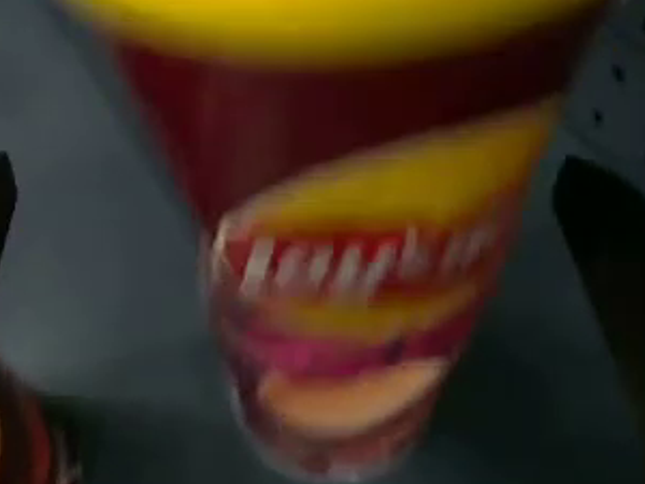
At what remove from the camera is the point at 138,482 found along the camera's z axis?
0.727 ft

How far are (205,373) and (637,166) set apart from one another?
0.18m

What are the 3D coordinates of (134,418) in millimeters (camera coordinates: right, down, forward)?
(-63, 59, 232)

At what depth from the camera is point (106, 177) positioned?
0.28 meters

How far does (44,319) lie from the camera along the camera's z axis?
0.25m

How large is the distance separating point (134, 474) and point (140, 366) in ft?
0.12

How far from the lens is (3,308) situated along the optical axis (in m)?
0.25

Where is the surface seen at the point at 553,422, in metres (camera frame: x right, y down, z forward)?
(0.070, 0.056, 0.234)

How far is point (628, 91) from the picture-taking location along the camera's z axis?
26.6cm

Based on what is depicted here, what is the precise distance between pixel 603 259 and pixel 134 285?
184 millimetres

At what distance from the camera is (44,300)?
0.25 meters

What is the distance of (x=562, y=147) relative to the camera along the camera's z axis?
29.4 cm

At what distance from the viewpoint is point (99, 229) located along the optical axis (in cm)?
26.8

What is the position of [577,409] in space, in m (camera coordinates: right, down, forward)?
(0.078, 0.052, 0.236)

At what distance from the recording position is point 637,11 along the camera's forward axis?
0.25 m
